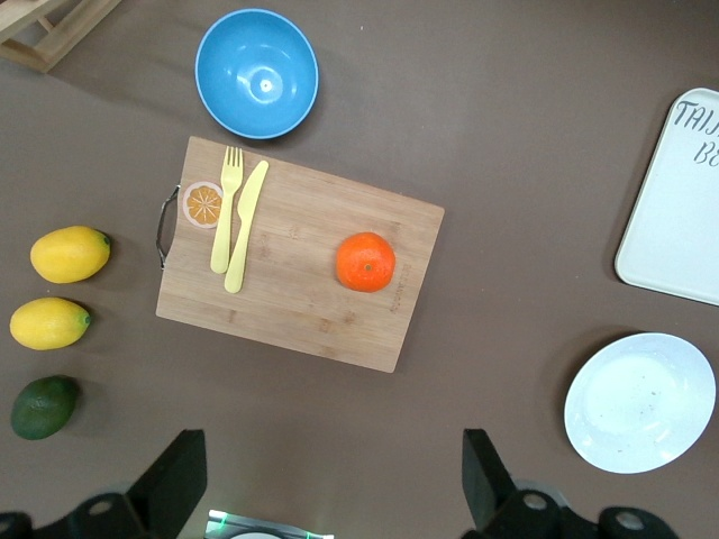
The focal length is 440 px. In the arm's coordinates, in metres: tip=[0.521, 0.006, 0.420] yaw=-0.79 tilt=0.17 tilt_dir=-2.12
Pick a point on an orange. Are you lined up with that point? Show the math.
Orange: pixel (365, 255)
Where the gripper would land: (341, 248)
Gap right in the picture ≈ 0.029 m
Gap up in the picture ≈ -0.005 m
Picture right, in the arm's axes = (cos(yaw), sin(yaw)) = (cos(-0.79), sin(-0.79)) = (0.704, -0.710)
Picture up, in the arm's axes = (-sin(yaw), cos(yaw)) = (0.710, 0.704)
Move = gap right × picture right + gap up × picture up = 0.029 × (0.704, -0.710) + (-0.005) × (0.710, 0.704) = (0.017, -0.024) m
New position = tip + move = (0.521, 0.006) + (0.017, -0.024) = (0.538, -0.018) m
Distance to move = √(0.017² + (-0.024)²) = 0.029 m
Lined up (within 0.02 m)? 0.029 ≥ 0.02, so no
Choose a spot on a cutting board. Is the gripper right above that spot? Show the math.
Cutting board: pixel (293, 305)
Where the gripper would land: (341, 248)
Gap right in the picture ≈ -0.065 m
Gap up in the picture ≈ -0.083 m
Picture right, in the arm's axes = (cos(yaw), sin(yaw)) = (cos(-0.79), sin(-0.79)) = (0.704, -0.710)
Picture up, in the arm's axes = (-sin(yaw), cos(yaw)) = (0.710, 0.704)
Move = gap right × picture right + gap up × picture up = -0.065 × (0.704, -0.710) + (-0.083) × (0.710, 0.704) = (-0.105, -0.012) m
New position = tip + move = (0.521, 0.006) + (-0.105, -0.012) = (0.416, -0.006) m
Distance to move = √((-0.105)² + (-0.012)²) = 0.106 m
Lined up (within 0.02 m)? 0.106 ≥ 0.02, so no
